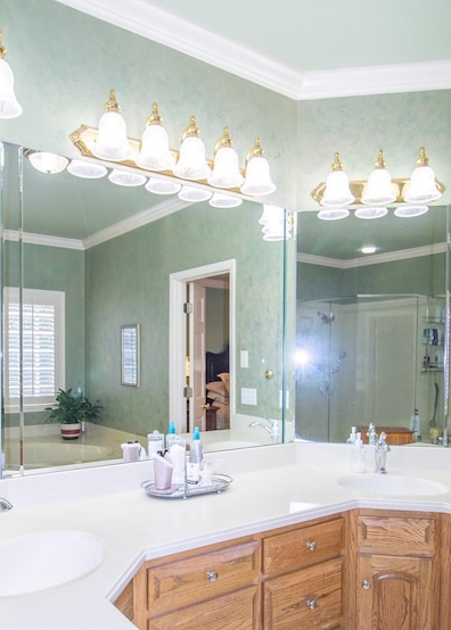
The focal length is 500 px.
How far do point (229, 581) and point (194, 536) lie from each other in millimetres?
231

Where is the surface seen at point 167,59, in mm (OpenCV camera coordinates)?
(-251, -1061, 2232)

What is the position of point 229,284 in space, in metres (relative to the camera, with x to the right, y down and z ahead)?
(0.01, -0.13, 2.34)

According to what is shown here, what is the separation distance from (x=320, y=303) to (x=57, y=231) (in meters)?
1.37

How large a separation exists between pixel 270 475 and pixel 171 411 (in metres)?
0.56

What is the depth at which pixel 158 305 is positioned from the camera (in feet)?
6.83

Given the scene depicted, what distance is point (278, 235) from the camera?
2.59 metres

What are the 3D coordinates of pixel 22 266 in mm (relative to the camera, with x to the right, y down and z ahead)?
(-717, -165, 1740)

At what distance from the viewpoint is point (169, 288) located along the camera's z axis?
213 cm

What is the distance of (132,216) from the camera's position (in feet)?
6.72

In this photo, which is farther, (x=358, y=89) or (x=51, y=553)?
(x=358, y=89)

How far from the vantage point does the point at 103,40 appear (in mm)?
2041

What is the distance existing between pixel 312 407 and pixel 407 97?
1597 millimetres

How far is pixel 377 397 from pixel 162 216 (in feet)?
4.54

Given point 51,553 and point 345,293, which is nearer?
point 51,553

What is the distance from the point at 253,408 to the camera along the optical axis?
7.84ft

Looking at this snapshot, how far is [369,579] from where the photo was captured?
1863 mm

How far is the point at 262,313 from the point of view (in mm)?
2475

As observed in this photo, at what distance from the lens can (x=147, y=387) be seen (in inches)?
78.8

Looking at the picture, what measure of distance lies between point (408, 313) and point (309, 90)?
1.22 m

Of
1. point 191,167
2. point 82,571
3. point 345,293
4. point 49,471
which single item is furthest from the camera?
point 345,293

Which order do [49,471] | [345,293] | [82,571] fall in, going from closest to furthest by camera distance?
[82,571]
[49,471]
[345,293]

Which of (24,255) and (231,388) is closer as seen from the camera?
(24,255)
